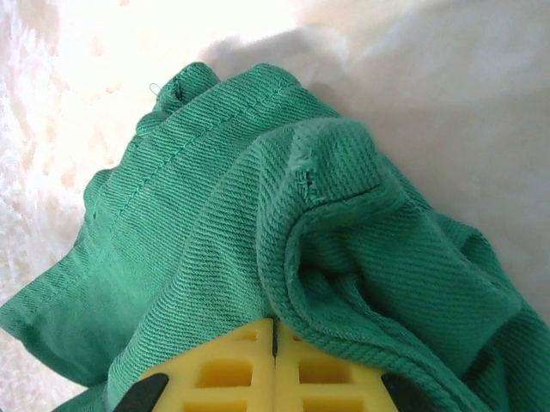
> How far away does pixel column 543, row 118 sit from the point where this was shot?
8.7 cm, roughly.
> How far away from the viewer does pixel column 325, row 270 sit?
It's roughly 8.6 cm from the lens.
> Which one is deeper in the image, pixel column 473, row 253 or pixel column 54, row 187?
I think pixel column 54, row 187.
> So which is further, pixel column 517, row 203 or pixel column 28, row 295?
That's pixel column 28, row 295.
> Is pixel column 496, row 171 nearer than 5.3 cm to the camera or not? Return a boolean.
false
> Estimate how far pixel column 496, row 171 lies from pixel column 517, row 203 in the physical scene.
About 1.1 cm.
